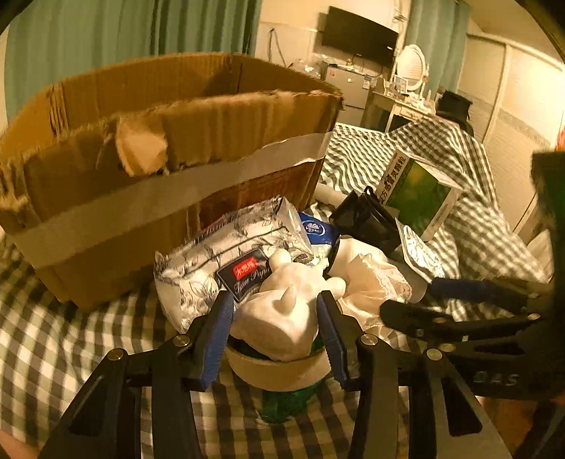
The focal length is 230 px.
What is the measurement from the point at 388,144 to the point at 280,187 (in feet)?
1.442

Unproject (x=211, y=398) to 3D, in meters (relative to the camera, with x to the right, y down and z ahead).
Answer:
(-0.047, 0.112, 0.116)

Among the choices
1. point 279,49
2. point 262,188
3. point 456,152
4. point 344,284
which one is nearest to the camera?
point 344,284

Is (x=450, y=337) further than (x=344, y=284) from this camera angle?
No

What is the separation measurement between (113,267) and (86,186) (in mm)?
68

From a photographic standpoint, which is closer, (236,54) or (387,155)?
(236,54)

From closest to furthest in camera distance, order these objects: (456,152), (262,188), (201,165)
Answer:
(201,165) < (262,188) < (456,152)

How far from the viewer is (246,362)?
0.343ft

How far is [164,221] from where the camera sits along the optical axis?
124 millimetres

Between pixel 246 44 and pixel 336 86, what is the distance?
86.8 cm

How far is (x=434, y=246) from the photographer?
0.264 meters

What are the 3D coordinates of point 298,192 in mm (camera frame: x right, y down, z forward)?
(16, -37, 226)

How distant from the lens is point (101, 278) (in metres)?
0.116

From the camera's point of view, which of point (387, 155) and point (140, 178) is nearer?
point (140, 178)

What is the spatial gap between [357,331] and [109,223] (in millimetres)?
129

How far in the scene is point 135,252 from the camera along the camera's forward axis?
0.123 m

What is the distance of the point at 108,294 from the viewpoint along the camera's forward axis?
0.133 meters

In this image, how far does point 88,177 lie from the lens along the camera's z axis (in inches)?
2.75

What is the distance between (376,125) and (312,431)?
7.271 ft

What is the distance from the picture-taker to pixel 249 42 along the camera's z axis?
1470 millimetres

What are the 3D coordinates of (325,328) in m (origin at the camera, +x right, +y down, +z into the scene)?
(0.020, 0.044, 0.096)

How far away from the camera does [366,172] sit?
1.240ft

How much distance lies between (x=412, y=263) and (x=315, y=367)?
128 millimetres
